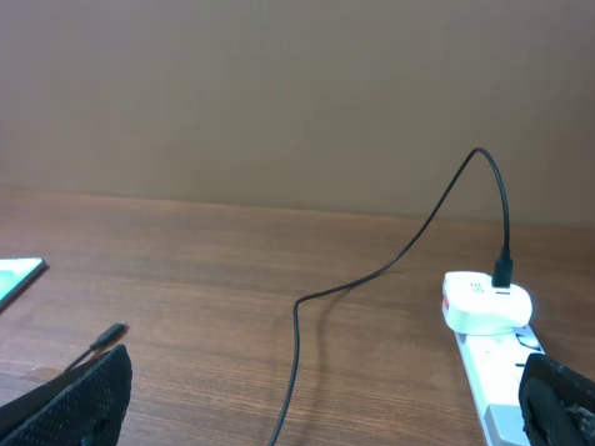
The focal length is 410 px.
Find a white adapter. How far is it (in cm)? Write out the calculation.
Location: (486, 310)
Endpoints: (465, 366), (540, 347)
Size in the image = √((540 − 465)² + (366 − 347)²) = 77 px
Real size ≈ 6.5 cm
Depth = focal length × real size ÷ size in the image = 410 × 6.5 ÷ 77 = 34.6 cm
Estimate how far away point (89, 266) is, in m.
0.490
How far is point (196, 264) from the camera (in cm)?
49.6
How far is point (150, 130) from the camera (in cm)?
64.1
